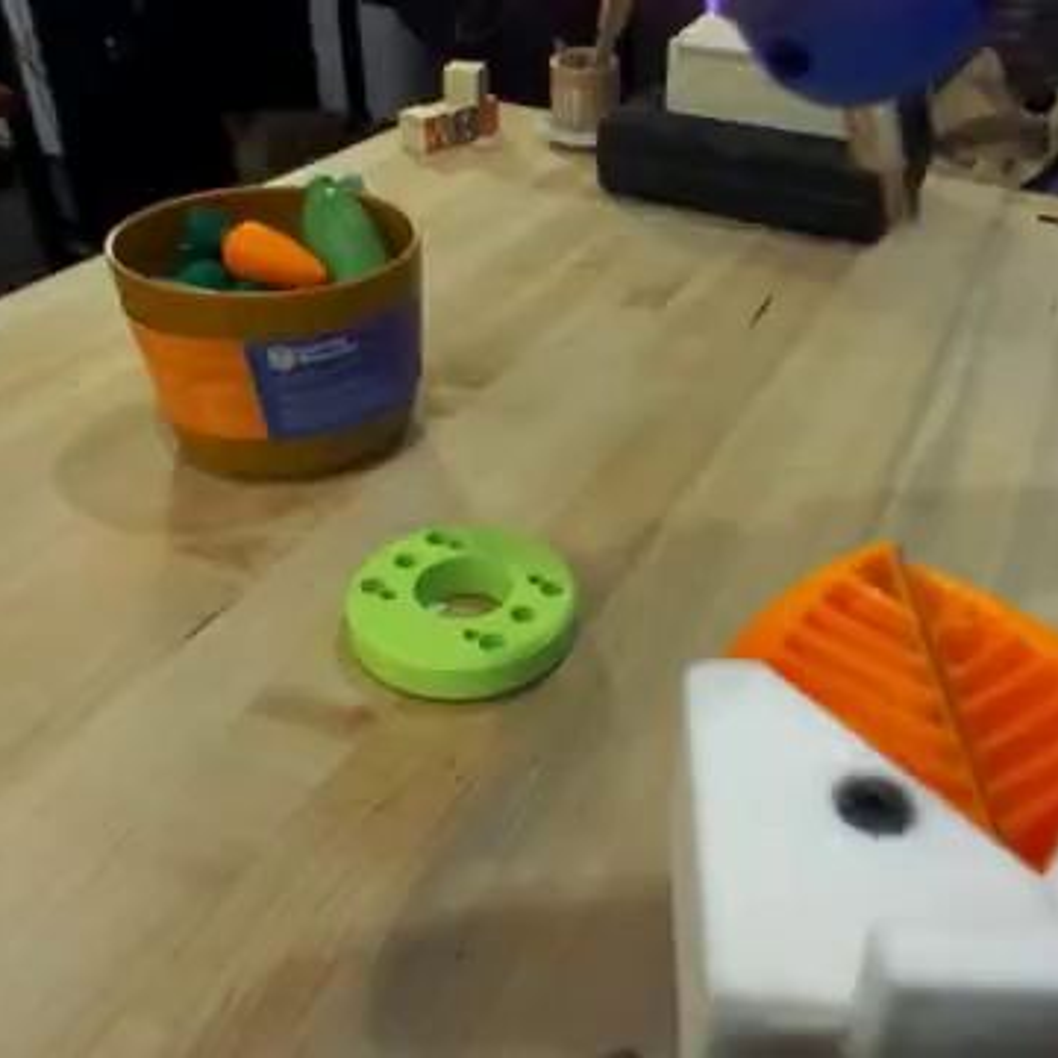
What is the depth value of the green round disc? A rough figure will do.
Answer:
437 mm
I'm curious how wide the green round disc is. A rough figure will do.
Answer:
85 mm
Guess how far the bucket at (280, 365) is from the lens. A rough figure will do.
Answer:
462 mm
